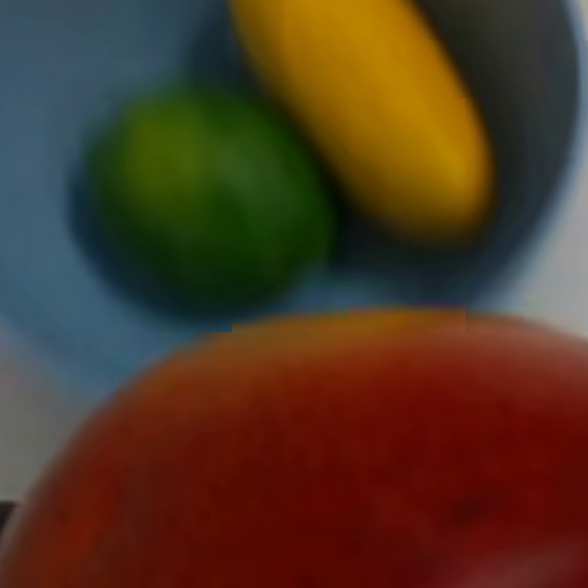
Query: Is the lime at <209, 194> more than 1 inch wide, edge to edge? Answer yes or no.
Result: Yes
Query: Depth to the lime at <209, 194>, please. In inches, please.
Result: Its depth is about 13.6 inches.
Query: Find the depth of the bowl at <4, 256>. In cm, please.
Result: It's 35.2 centimeters away.
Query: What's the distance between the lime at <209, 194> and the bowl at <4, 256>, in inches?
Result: About 2.7 inches, straight-line.
